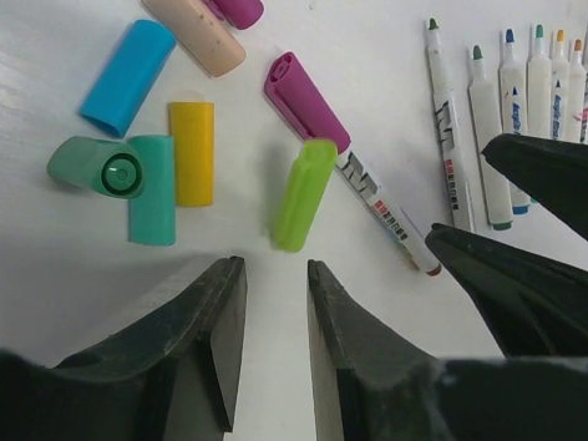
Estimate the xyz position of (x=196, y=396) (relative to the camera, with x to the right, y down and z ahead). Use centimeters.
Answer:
(-1.7, 3.0, 8.2)

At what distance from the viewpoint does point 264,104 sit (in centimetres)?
16.3

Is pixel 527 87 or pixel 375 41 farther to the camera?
pixel 527 87

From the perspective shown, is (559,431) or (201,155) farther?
(201,155)

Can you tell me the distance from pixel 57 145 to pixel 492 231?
25.3 centimetres

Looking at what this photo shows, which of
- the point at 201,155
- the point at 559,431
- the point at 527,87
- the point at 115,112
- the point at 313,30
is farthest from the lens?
the point at 527,87

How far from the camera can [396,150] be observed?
0.22 meters

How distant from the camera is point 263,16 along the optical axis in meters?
0.16

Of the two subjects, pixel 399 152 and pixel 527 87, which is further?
pixel 527 87

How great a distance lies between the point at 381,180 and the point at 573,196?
7.4 centimetres

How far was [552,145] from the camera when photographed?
176 mm

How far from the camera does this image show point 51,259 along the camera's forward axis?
0.12 metres

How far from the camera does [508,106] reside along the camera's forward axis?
10.87 inches

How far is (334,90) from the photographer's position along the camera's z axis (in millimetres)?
185

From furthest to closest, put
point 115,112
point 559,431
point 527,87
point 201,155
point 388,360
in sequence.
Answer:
point 527,87 > point 201,155 > point 115,112 > point 388,360 > point 559,431

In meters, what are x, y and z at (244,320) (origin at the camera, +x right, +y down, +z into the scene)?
(-0.017, 0.035, 0.169)

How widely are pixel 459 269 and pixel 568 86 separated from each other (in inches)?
9.29

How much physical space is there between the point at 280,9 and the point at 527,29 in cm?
19.4

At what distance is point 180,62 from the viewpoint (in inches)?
5.50

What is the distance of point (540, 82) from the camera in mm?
298

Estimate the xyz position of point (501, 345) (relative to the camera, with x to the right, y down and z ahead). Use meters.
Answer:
(0.078, 0.047, 0.183)

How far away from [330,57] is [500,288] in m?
0.10

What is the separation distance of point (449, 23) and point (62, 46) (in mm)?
180
